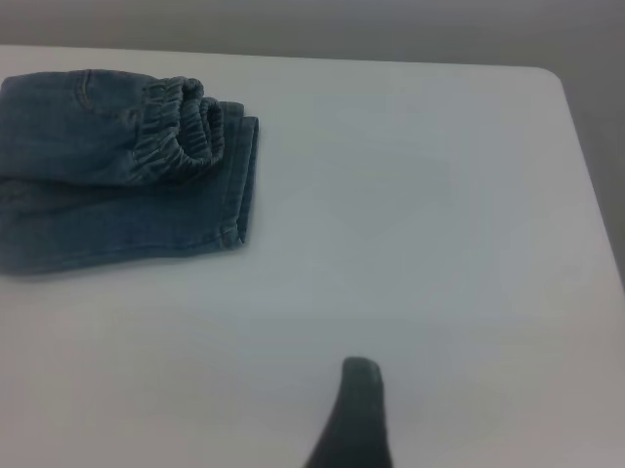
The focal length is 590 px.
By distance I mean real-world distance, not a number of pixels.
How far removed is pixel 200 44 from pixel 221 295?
1.401 feet

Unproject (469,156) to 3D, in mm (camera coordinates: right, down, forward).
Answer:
(178, -92, 660)

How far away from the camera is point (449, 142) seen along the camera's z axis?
26.48 inches

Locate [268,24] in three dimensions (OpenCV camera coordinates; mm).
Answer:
(-52, -283, 787)

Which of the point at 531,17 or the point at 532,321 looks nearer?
the point at 532,321

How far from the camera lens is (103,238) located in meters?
0.559

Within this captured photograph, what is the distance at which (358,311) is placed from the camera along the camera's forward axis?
536 mm

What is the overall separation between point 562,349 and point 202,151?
1.263 feet

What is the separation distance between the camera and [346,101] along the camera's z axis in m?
0.713

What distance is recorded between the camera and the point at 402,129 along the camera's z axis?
686 mm

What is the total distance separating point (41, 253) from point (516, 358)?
432mm

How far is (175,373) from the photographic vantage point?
495 mm

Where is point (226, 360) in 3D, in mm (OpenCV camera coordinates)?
(-69, 103, 504)

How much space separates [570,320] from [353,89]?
36.7cm

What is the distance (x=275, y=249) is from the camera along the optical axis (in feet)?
1.891

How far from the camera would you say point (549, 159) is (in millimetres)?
659

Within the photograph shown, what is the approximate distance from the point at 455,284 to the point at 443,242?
0.162 feet

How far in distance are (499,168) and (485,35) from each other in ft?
0.735

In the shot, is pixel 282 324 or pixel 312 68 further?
pixel 312 68

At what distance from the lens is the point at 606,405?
1.608ft
